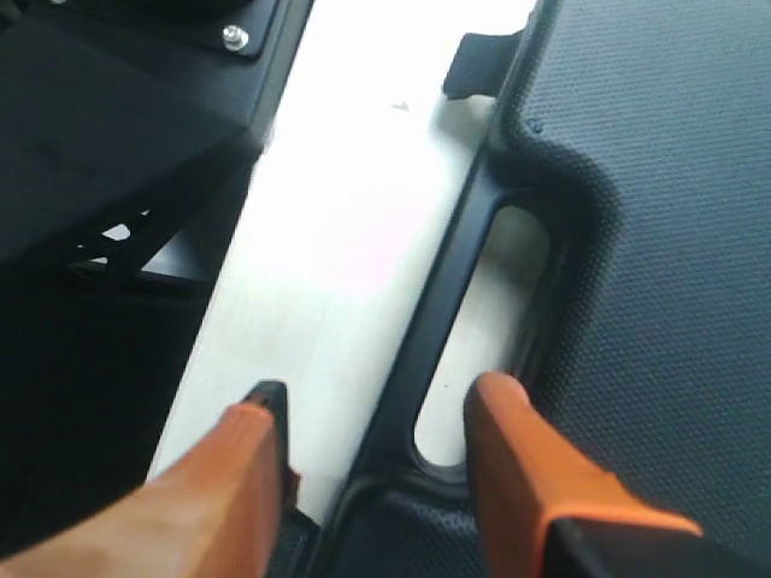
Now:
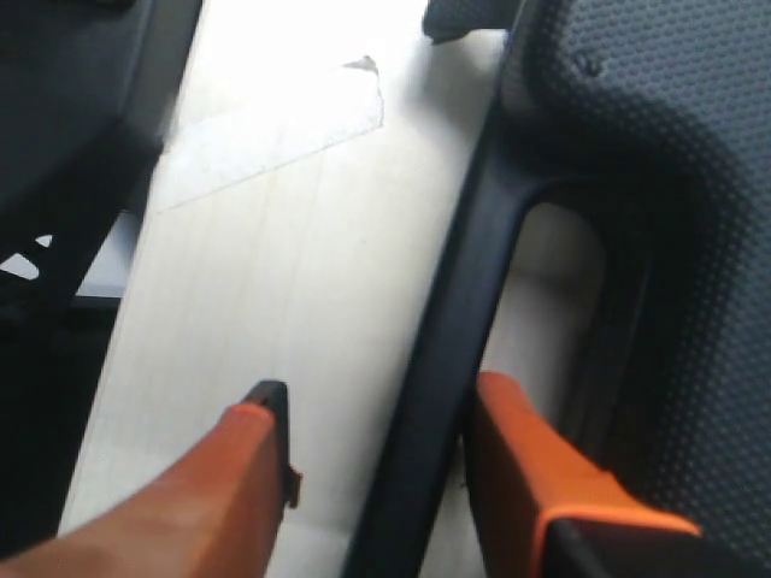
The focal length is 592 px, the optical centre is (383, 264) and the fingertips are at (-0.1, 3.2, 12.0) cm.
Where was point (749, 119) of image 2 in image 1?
[622, 163]
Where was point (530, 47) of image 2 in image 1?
[505, 114]
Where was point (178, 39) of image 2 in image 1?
[281, 79]
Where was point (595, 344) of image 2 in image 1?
[536, 299]
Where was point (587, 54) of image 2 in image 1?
[535, 121]
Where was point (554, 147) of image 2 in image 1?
[516, 171]
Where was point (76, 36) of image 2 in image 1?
[220, 74]
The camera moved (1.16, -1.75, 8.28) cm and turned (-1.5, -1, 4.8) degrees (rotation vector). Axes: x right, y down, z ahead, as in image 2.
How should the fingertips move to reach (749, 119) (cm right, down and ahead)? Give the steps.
Match in image 1: (622, 163)
Lens distortion: small
Without the rotation = (622, 163) rotated by (1.5, 1, -4.8) degrees = (625, 126)
Shift in x = 625 - 749 = -124 px
Pixels from centre = 625 - 383 = 242 px
Depth = (focal length * move right - pixels from centre * move ahead) / shift = (592 * 1.16 - 242 * 8.28) / (-124) = (686.72 - 2003.76) / (-124) = -1317.04 / (-124) = 10.6 cm
Right of the camera = (x - centre x) * depth / focal length = (749 - 383) * 10.6 / 592 = 6.6 cm
Down from the camera = (y - centre y) * depth / focal length = (119 - 264) * 10.6 / 592 = -2.6 cm
From the fingertips = (right, down, depth) - fingertips = (6.6, -2.6, 10.6) - (-0.1, 3.2, 12.0) = (6.7, -5.8, -1.4) cm
Between the fingers? no
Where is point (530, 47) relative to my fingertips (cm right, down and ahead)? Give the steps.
Match in image 1: (505, 114)
Lens distortion: small
Without the rotation = (505, 114) rotated by (1.5, 1, -4.8) degrees = (503, 87)
Shift in y = 87 - 47 = 40 px
Pixels from centre = 87 - 264 = -177 px
Depth = (focal length * move down - pixels from centre * move ahead) / shift = (592 * (-1.75) - (-177) * 8.28) / 40 = (-1036 - (-1465.56)) / 40 = 429.56 / 40 = 10.7 cm
Right of the camera = (x - centre x) * depth / focal length = (530 - 383) * 10.7 / 592 = 2.7 cm
Down from the camera = (y - centre y) * depth / focal length = (47 - 264) * 10.7 / 592 = -3.9 cm
From the fingertips = (right, down, depth) - fingertips = (2.7, -3.9, 10.7) - (-0.1, 3.2, 12.0) = (2.8, -7.1, -1.3) cm
Between the fingers? no
